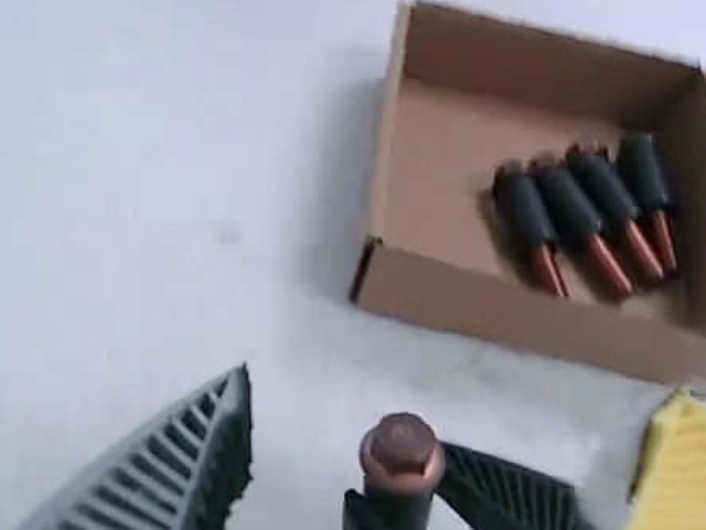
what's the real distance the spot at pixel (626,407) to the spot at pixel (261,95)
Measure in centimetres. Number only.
20.4
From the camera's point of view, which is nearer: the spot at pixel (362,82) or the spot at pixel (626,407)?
spot at pixel (626,407)
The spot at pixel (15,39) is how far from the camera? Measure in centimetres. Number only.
32.8
